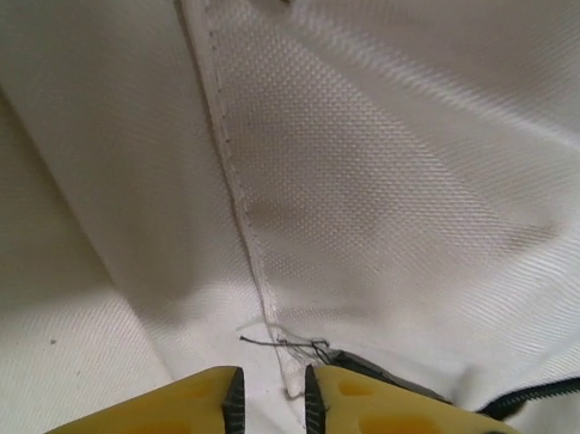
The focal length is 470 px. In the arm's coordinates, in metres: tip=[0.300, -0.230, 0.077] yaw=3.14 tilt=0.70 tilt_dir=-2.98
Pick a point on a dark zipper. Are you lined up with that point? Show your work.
Dark zipper: pixel (562, 389)
Spot straight below the gripper: (189, 318)
Gap right in the image ≈ 0.093 m
Gap up in the image ≈ -0.036 m
Image right, in the arm's axes = (cos(yaw), sin(yaw)) = (cos(3.14), sin(3.14)) = (-1.000, 0.002)
Image up, in the arm's axes = (-sin(yaw), cos(yaw)) = (-0.002, -1.000)
Move = gap right × image right + gap up × image up = 0.093 × (-1.000, 0.002) + (-0.036) × (-0.002, -1.000) = (-0.093, 0.036) m
Target = tip + move = (0.300, -0.230) + (-0.093, 0.036) = (0.207, -0.194) m
Distance to move = √((-0.093)² + 0.036²) = 0.100 m
Lined up (within 0.02 m)? 0.100 ≥ 0.02, so no
